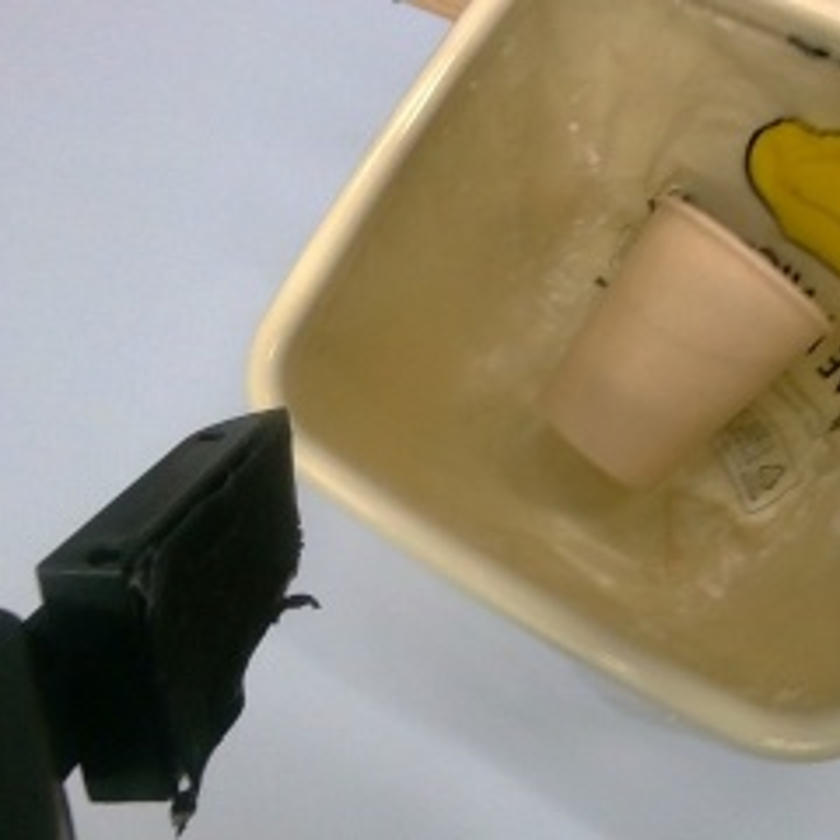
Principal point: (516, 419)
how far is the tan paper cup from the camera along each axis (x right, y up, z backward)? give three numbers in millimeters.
(56, 29, -232)
